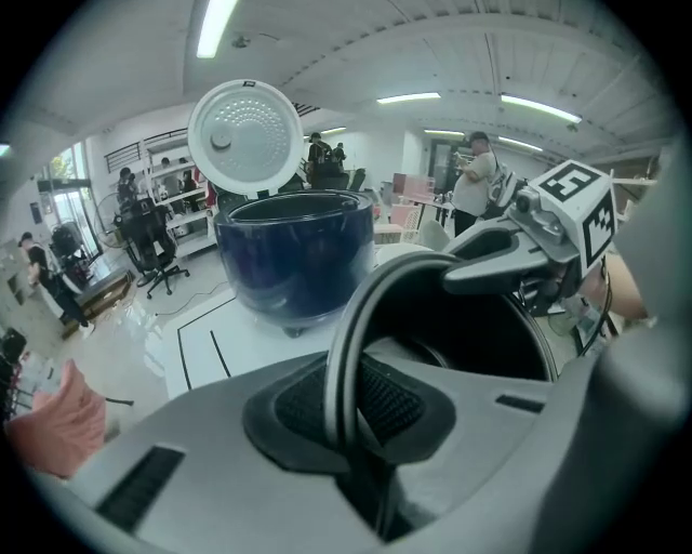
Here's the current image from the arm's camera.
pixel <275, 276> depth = 198 mm
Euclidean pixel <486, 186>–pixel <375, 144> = 3996 mm
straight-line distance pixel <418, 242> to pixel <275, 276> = 874 mm
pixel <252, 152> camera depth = 284 mm
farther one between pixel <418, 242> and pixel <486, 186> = Pixel <486, 186>
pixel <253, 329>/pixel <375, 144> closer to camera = Pixel <253, 329>
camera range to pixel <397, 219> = 1353 mm
